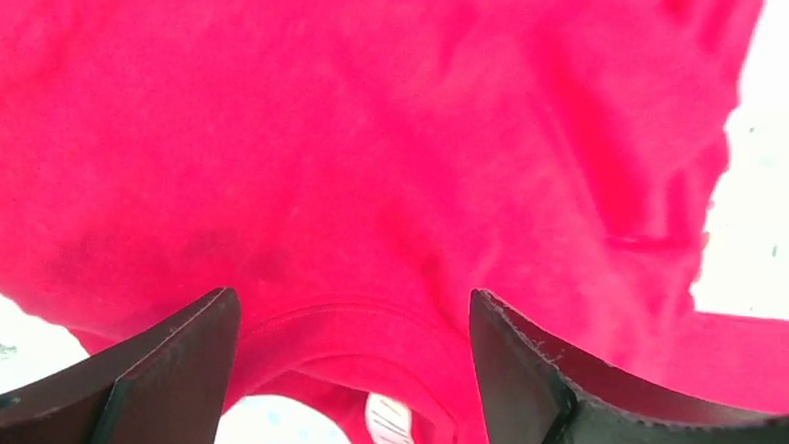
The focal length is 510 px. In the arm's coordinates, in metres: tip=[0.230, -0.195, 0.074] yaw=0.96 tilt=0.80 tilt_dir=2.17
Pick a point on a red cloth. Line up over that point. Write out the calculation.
Red cloth: pixel (355, 112)
Going straight down, the gripper lands at: (302, 258)
Error right in the image ~ 0.022 m
Error up in the image ~ 0.061 m
Image right, in the arm's axes = (cos(yaw), sin(yaw)) = (cos(0.96), sin(0.96)) = (0.574, 0.819)
Image up, in the arm's axes = (-sin(yaw), cos(yaw)) = (-0.819, 0.574)
Move = error right * image right + error up * image up = 0.022 * (0.574, 0.819) + 0.061 * (-0.819, 0.574) = (-0.037, 0.053) m
Goal = tip + move = (0.230, -0.195) + (-0.037, 0.053) = (0.193, -0.142) m
Distance to move = sqrt((-0.037)**2 + 0.053**2) = 0.065 m
Lined up already (within 0.02 m)? 0.065 >= 0.02, so no
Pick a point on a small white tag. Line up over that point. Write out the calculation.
Small white tag: pixel (387, 417)
Going straight down, the gripper lands at: (302, 258)
Error right in the image ~ 0.040 m
Error up in the image ~ -0.078 m
Image right, in the arm's axes = (cos(yaw), sin(yaw)) = (cos(0.96), sin(0.96)) = (0.574, 0.819)
Image up, in the arm's axes = (-sin(yaw), cos(yaw)) = (-0.819, 0.574)
Move = error right * image right + error up * image up = 0.040 * (0.574, 0.819) + (-0.078) * (-0.819, 0.574) = (0.087, -0.012) m
Goal = tip + move = (0.230, -0.195) + (0.087, -0.012) = (0.317, -0.207) m
Distance to move = sqrt(0.087**2 + (-0.012)**2) = 0.088 m
Lined up already (within 0.02 m)? 0.088 >= 0.02, so no
